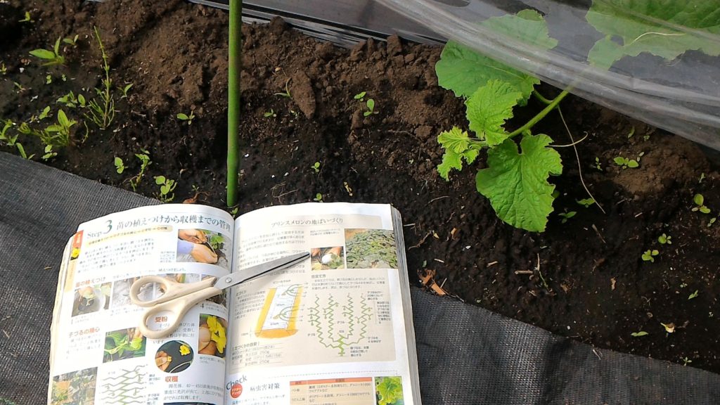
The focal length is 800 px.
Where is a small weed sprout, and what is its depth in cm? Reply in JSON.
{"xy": [103, 93], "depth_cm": 91.2}
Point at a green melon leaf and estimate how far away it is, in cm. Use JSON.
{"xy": [484, 67], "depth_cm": 84.3}
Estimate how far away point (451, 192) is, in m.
0.87
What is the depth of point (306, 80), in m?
0.90
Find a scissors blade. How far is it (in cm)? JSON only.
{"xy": [259, 270], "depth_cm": 75.8}
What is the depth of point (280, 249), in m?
0.79
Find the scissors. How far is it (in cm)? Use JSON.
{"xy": [195, 292], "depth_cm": 73.8}
